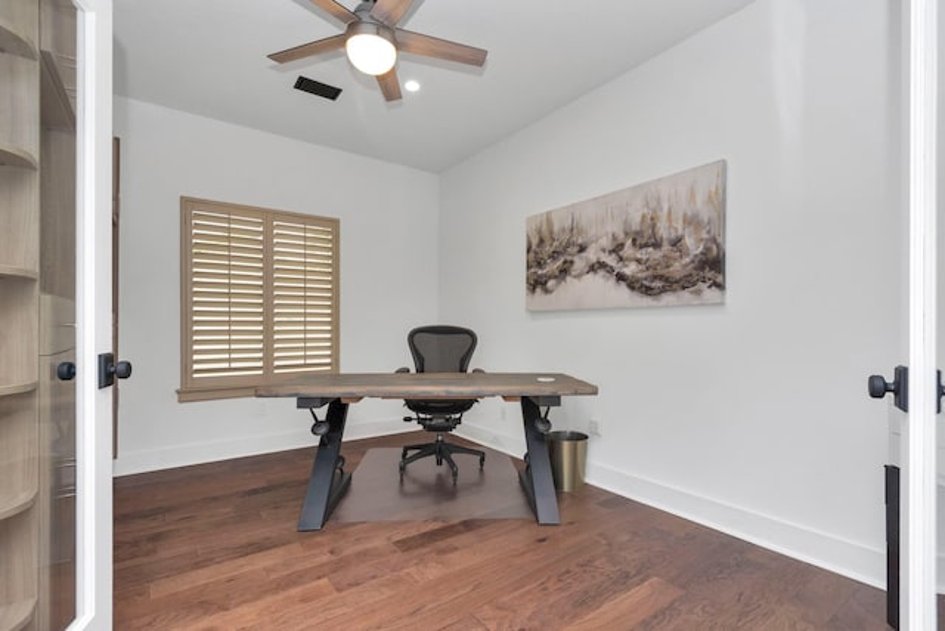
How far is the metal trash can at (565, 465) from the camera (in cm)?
283.0
